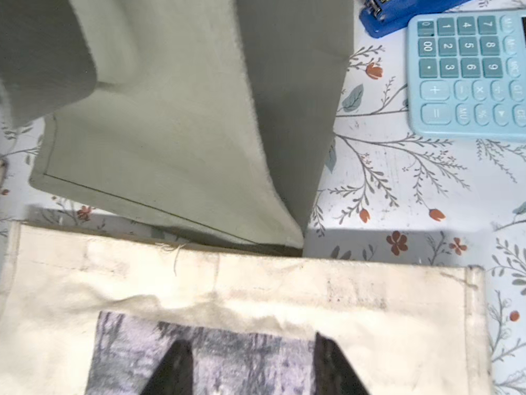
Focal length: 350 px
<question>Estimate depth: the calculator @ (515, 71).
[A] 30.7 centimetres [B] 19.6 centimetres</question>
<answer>A</answer>
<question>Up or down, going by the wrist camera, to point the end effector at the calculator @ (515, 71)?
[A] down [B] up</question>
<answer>B</answer>
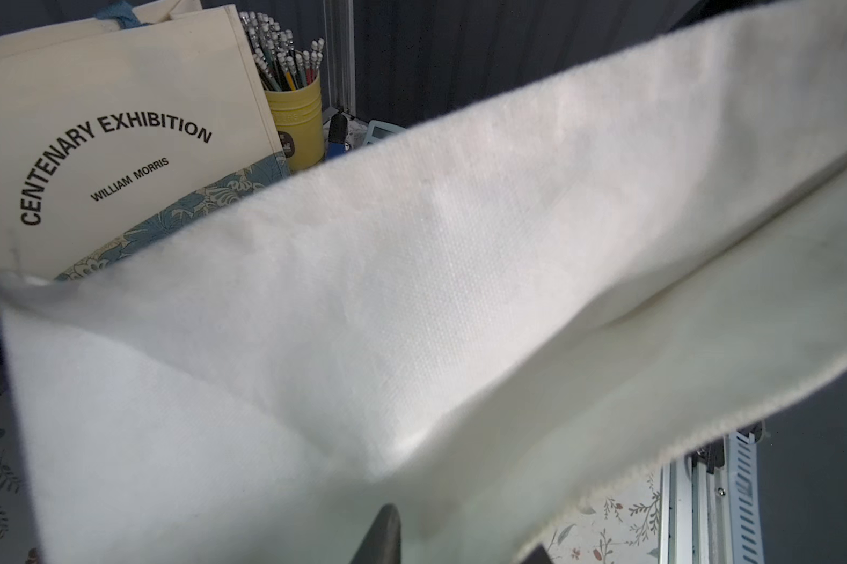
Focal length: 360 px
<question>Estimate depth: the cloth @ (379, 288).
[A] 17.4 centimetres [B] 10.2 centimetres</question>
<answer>B</answer>
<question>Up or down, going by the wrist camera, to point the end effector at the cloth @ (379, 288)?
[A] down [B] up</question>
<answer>B</answer>
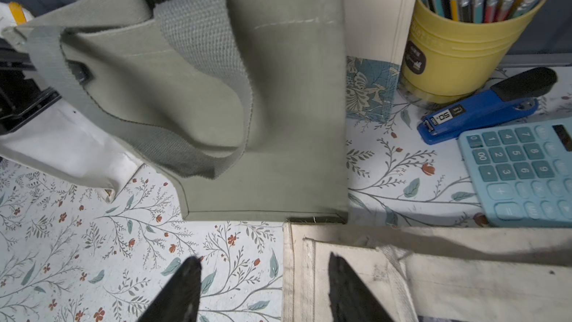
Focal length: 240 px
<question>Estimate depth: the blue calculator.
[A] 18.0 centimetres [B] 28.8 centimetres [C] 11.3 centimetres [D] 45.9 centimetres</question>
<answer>B</answer>
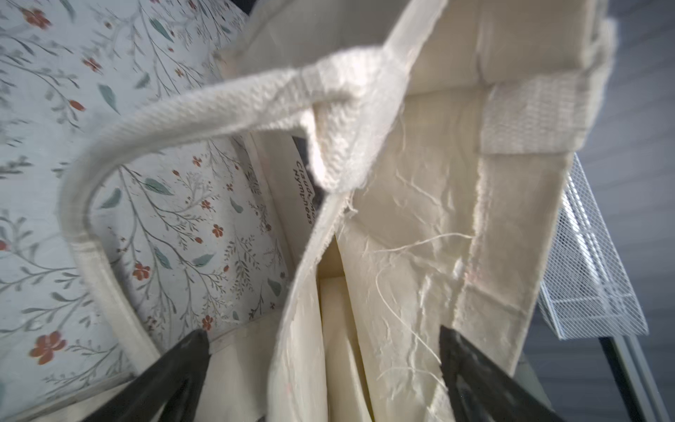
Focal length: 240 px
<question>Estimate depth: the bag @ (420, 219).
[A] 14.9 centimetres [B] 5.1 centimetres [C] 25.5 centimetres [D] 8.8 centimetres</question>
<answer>A</answer>
